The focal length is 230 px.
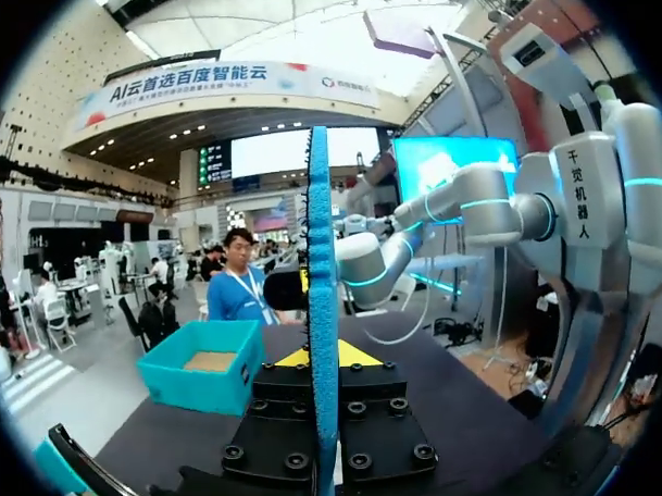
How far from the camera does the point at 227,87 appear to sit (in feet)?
13.86

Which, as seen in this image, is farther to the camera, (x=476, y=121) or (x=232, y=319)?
(x=476, y=121)

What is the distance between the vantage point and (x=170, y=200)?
6424 millimetres

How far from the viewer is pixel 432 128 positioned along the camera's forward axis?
339.8 cm

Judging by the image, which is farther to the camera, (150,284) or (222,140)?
(222,140)

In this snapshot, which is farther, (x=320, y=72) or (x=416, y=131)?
(x=320, y=72)

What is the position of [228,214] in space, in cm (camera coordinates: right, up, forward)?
(-309.0, 101.8, 644.5)

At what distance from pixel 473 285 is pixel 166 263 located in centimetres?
593.7

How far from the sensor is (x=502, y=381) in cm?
117.5

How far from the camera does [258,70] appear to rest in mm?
4322

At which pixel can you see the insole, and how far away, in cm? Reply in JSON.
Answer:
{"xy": [322, 313], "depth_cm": 6.0}

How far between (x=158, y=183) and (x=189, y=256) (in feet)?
10.71

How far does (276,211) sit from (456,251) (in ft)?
16.15

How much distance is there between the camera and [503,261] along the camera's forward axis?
154.8cm

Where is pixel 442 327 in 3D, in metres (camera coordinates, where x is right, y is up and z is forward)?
(1.306, -0.922, 2.338)

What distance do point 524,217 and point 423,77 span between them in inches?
225.60

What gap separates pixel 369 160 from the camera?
6.38 metres

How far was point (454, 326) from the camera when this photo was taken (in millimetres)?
2277
